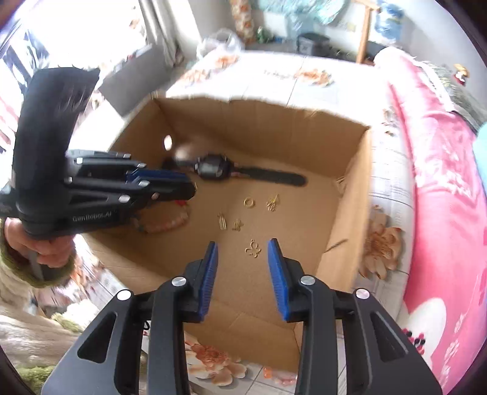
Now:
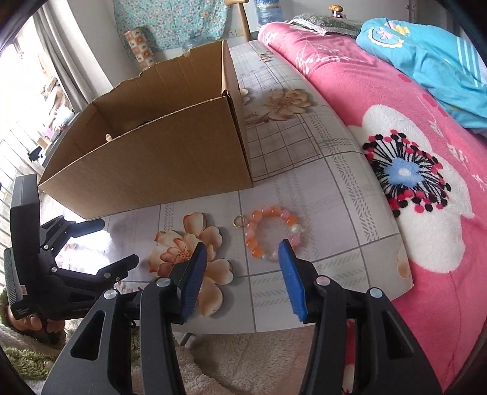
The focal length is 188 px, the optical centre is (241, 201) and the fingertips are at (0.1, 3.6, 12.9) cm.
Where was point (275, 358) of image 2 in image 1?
out of view
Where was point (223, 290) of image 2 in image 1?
[234, 378]
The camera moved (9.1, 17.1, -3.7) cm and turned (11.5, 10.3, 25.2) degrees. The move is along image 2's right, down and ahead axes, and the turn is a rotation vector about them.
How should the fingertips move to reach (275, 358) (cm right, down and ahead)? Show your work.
In image 1: out of view, so can't triangulate
Estimated depth ≈ 12.1 cm
Right of the camera ≈ 3.0 cm
Down from the camera ≈ 14.1 cm
From the fingertips = (right, down, depth) - fingertips = (3.0, 14.1, 12.1) - (0.1, 3.6, 12.9) = (2.9, 10.5, -0.8) cm
Between the fingers? no
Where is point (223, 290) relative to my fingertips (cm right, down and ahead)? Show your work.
In image 1: (234, 378)
Lens distortion: too large to triangulate
Estimated depth ≈ 15.6 cm
Right of the camera ≈ -1.6 cm
Down from the camera ≈ 8.0 cm
From the fingertips = (right, down, depth) - fingertips = (-1.6, 8.0, 15.6) - (0.1, 3.6, 12.9) = (-1.7, 4.4, 2.7) cm
Between the fingers? no
